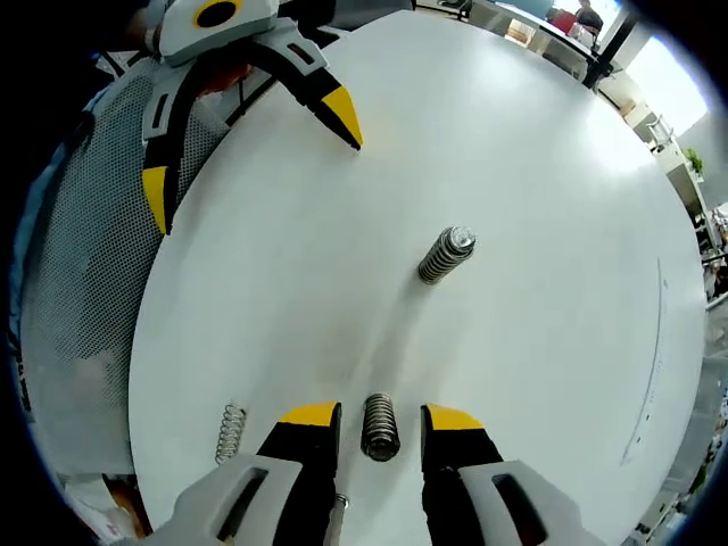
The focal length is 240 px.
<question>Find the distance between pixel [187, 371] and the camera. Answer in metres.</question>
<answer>0.135</answer>
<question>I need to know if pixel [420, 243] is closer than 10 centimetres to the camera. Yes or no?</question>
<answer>no</answer>
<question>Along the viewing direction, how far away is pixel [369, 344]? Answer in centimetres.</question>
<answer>14.3</answer>
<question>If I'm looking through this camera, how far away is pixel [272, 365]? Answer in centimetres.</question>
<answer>13.9</answer>
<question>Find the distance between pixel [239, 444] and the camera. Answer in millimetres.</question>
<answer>126</answer>
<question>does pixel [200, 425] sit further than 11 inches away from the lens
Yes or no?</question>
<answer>no</answer>
